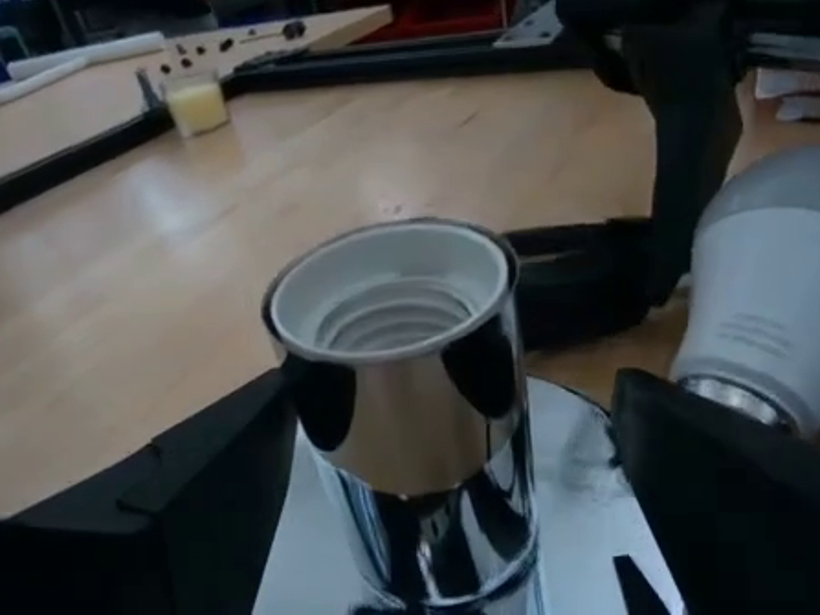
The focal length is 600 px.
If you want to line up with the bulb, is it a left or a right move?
Right, I think.
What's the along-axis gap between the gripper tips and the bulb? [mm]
It's 25mm.
